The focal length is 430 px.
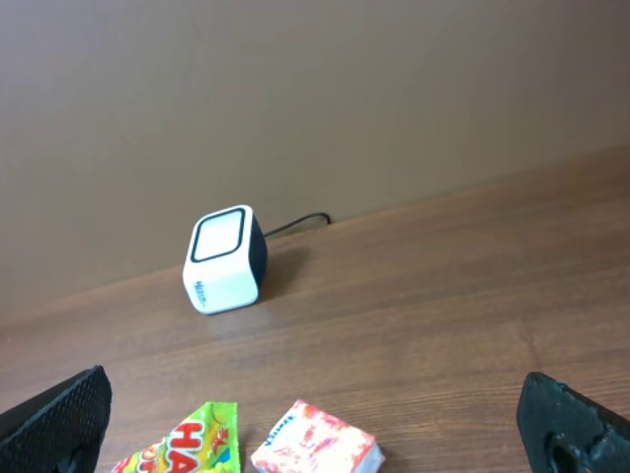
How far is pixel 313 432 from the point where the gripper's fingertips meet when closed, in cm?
20.6

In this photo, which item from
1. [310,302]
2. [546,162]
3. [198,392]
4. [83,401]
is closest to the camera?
[83,401]

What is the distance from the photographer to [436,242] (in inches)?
19.60

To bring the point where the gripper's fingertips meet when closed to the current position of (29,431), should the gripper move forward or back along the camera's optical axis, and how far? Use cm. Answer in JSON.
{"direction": "back", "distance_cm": 2.6}

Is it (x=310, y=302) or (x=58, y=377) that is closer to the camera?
(x=310, y=302)

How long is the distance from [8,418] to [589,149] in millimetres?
658

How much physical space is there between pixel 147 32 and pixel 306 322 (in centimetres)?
42.4

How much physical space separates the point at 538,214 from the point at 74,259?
72.0 centimetres

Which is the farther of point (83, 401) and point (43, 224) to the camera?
point (43, 224)

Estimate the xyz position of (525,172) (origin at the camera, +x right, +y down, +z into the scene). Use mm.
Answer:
(284, -86, 572)

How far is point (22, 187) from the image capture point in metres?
0.676

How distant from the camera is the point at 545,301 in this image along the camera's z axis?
0.356 metres

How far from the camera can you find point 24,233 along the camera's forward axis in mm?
718

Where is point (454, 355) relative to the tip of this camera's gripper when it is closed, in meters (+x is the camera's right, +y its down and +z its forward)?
(0.111, 0.060, 0.243)

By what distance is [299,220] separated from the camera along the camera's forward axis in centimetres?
65.4

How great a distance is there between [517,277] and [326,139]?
0.313 m

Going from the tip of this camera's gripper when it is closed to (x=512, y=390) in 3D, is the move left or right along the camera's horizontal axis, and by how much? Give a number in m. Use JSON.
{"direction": "right", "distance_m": 0.137}

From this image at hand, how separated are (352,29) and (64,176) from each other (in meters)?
0.486

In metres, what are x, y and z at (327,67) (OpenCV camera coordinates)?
(0.016, -0.217, 0.546)

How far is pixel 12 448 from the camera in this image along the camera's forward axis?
2.58 inches

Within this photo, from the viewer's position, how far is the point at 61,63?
577 millimetres

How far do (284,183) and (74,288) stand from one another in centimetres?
44.8

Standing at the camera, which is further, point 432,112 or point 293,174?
point 293,174

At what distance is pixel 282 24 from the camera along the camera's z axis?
20.74 inches

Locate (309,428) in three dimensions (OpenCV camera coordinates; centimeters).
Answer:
(-0.4, 12.8, 28.2)

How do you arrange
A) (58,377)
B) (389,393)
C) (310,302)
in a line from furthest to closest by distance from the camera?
(58,377) > (310,302) > (389,393)

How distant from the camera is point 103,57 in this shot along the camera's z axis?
0.567 m
